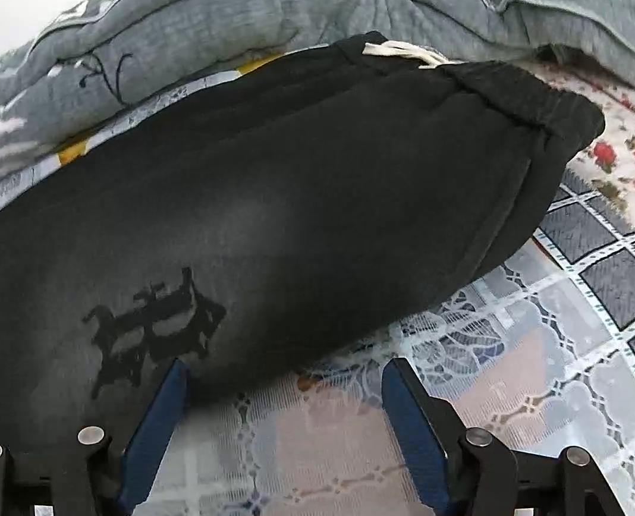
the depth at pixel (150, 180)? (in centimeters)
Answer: ~21.2 cm
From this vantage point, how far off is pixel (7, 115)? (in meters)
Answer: ~0.299 m
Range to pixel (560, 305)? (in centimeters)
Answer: ~12.5 cm
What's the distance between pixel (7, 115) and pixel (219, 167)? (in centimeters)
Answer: ~35.2 cm
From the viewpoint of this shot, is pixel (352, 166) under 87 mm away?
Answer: no
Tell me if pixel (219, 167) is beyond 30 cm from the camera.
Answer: no
